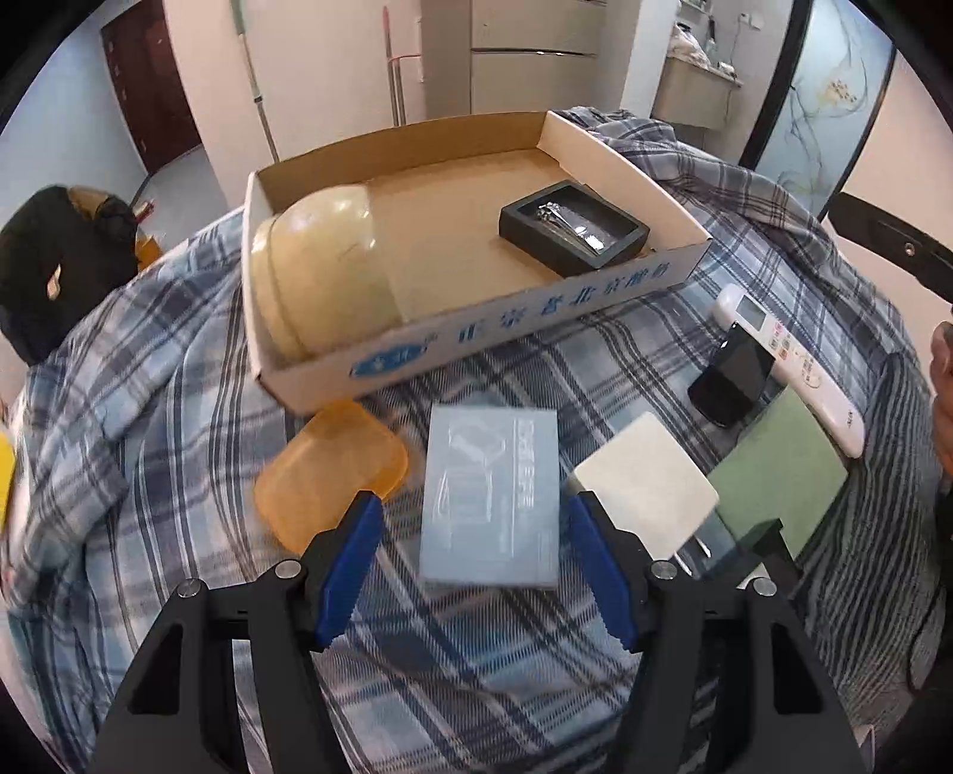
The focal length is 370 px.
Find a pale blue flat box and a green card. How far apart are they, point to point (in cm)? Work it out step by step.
Pale blue flat box: at (489, 498), depth ~ 11.8 cm
Green card: at (781, 458), depth ~ 13.7 cm
Difference in the image plane ~ 15.1 cm
Depth difference = 13.7 - 11.8 = 1.9 cm
Straight-line distance = sqrt(difference in the image plane**2 + depth difference**2) = sqrt(15.1**2 + 1.9**2) = 15.2 cm
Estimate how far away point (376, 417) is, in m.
0.150
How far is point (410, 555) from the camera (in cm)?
12.7
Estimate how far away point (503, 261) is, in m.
0.194
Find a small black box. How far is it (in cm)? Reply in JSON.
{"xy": [733, 381], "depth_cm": 13.0}
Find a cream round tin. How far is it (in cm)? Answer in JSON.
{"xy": [321, 274], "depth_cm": 10.6}
